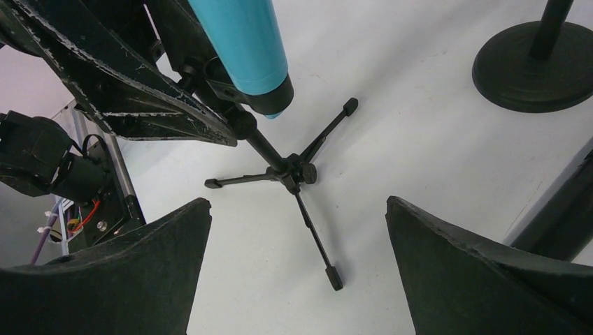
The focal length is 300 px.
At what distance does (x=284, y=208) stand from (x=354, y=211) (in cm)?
7.9

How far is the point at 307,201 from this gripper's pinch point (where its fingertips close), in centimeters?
18.6

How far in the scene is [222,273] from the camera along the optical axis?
33.1 centimetres

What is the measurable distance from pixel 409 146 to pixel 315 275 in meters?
0.165

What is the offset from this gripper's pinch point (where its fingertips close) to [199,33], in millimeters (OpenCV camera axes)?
(-61, -101, 35)

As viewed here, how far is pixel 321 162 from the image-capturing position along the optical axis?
35.1 centimetres

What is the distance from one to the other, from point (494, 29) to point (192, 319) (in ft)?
1.547

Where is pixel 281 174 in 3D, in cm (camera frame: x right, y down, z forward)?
(-1.8, 0.5, 30.8)

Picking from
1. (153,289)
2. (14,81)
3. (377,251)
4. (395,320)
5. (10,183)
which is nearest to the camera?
(153,289)

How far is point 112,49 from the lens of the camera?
0.476ft

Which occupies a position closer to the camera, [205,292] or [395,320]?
[395,320]

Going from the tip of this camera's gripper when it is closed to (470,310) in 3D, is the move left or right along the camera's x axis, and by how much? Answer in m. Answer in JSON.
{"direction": "right", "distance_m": 0.045}

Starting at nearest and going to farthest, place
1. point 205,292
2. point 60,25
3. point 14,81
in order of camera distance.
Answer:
point 60,25 < point 205,292 < point 14,81

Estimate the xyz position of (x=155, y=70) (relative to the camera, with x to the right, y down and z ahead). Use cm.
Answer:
(-7.8, -5.3, 16.2)

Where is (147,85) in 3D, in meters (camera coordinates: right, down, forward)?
(-0.080, -0.044, 0.157)

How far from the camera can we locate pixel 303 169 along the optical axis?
1.030ft

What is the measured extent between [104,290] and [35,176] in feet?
1.347

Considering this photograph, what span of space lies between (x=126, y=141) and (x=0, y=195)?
31.0 centimetres

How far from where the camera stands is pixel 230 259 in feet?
1.102

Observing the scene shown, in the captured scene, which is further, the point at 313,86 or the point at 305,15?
the point at 305,15

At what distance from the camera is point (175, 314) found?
10.7cm

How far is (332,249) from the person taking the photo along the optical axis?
0.300 m

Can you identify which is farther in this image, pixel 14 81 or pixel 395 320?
pixel 14 81

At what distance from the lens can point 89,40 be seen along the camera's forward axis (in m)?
0.137

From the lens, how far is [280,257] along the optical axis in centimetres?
31.6

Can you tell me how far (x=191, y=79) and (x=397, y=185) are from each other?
217 millimetres

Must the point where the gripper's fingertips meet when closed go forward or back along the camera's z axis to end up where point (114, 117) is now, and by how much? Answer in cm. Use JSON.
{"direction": "forward", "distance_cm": 3.4}
